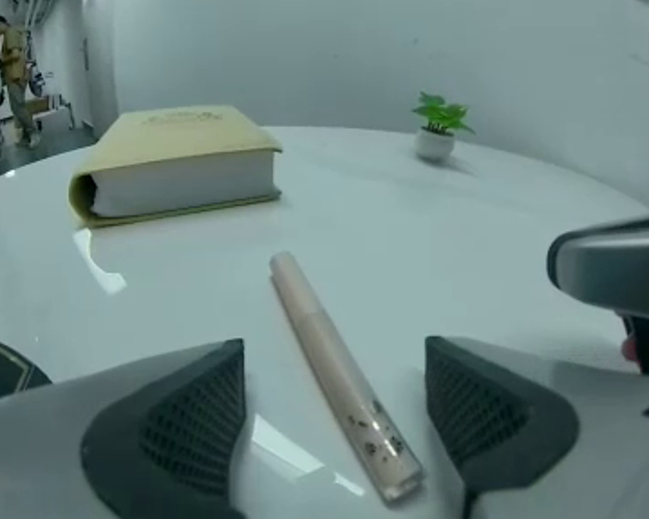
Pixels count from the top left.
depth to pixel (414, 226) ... 23.3 centimeters
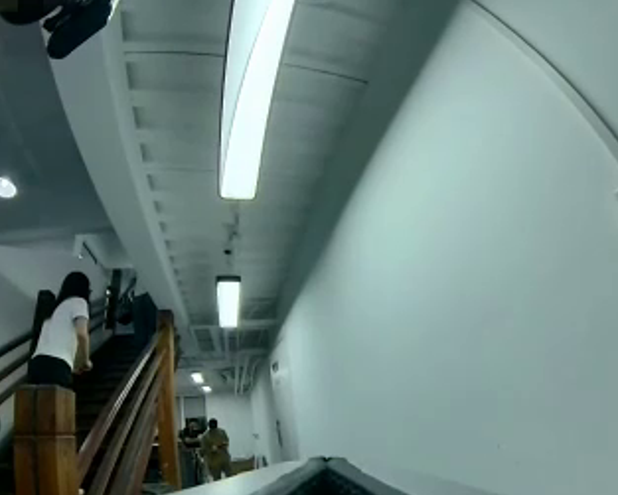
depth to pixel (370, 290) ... 135.8 centimeters
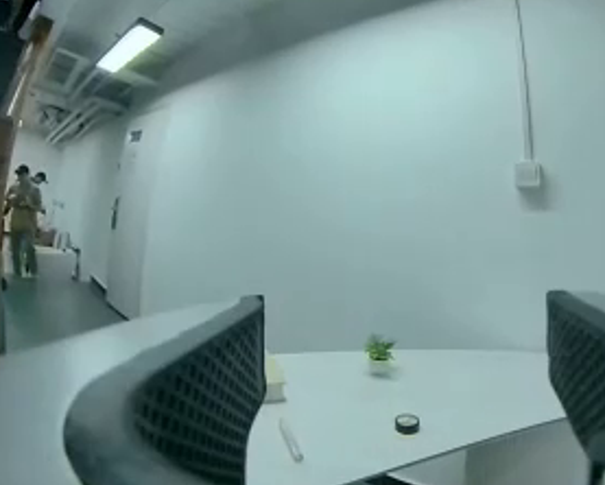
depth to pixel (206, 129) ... 250.5 centimeters
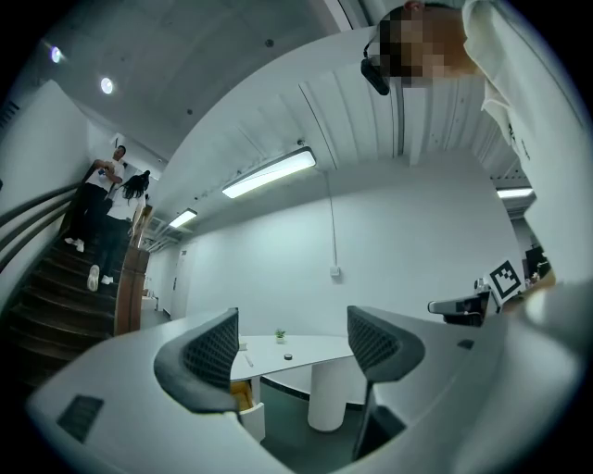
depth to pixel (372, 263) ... 117.9 centimeters
